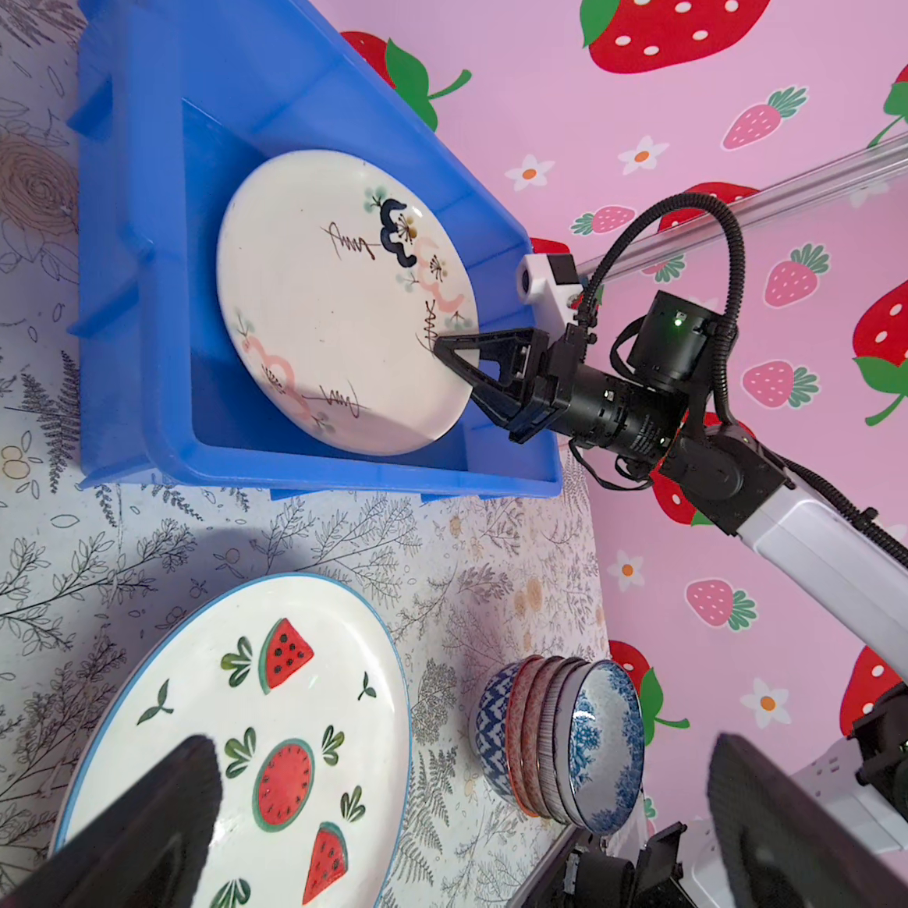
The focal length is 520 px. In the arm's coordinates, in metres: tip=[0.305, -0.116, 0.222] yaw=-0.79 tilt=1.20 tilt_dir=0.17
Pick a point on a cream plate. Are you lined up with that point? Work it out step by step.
Cream plate: pixel (342, 269)
Spot straight below the gripper: (6, 736)
Offset right in the image ≈ 0.108 m
Offset up in the image ≈ 0.278 m
Image right, in the arm's axes = (cos(yaw), sin(yaw)) = (cos(-0.79), sin(-0.79)) = (0.704, -0.710)
Image up, in the arm's axes = (-sin(yaw), cos(yaw)) = (0.710, 0.704)
Move = offset right × image right + offset up × image up = 0.108 × (0.704, -0.710) + 0.278 × (0.710, 0.704) = (0.273, 0.119) m
New position = tip + move = (0.305, -0.116) + (0.273, 0.119) = (0.578, 0.003) m
Distance to move = √(0.273² + 0.119²) = 0.298 m
Lined up (within 0.02 m)? 0.298 ≥ 0.02, so no
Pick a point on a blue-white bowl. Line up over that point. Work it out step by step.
Blue-white bowl: pixel (498, 691)
Spot straight below the gripper: (6, 736)
Offset right in the image ≈ 0.316 m
Offset up in the image ≈ 0.018 m
Image right, in the arm's axes = (cos(yaw), sin(yaw)) = (cos(-0.79), sin(-0.79)) = (0.704, -0.710)
Image up, in the arm's axes = (-sin(yaw), cos(yaw)) = (0.710, 0.704)
Move = offset right × image right + offset up × image up = 0.316 × (0.704, -0.710) + 0.018 × (0.710, 0.704) = (0.235, -0.212) m
New position = tip + move = (0.305, -0.116) + (0.235, -0.212) = (0.540, -0.328) m
Distance to move = √(0.235² + (-0.212)²) = 0.316 m
Lined up before moving (within 0.02 m)? 0.316 ≥ 0.02, so no
